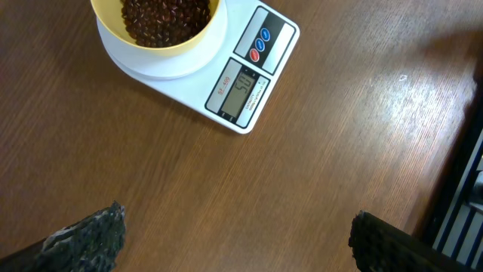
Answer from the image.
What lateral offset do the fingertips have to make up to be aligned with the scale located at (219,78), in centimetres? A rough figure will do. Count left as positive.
+3
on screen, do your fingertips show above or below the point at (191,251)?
above
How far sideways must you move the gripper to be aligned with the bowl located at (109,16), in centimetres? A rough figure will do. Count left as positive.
+13
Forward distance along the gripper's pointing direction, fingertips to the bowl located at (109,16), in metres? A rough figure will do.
0.19
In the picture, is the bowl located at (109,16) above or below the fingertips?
above
